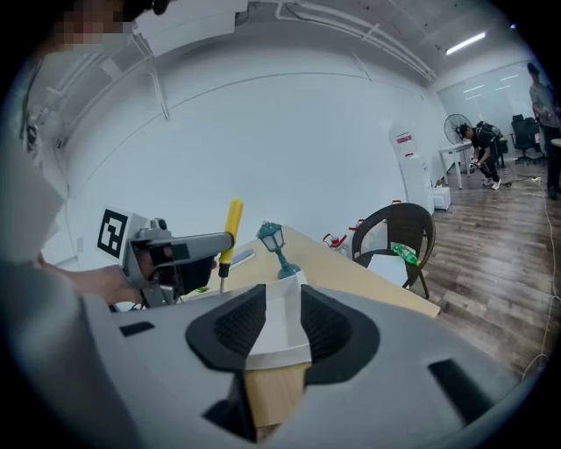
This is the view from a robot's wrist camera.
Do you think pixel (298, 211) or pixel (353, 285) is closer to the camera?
Pretty sure it's pixel (353, 285).
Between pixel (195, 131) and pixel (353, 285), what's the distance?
Looks like 138.7 cm.
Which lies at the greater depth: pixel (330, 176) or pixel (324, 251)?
Pixel (330, 176) is further away.
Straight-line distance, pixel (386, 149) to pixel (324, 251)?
The distance is about 173.3 cm.
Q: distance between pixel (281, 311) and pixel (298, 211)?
Roughly 89.2 cm.
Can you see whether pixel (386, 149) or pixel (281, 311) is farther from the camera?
Pixel (386, 149) is further away.
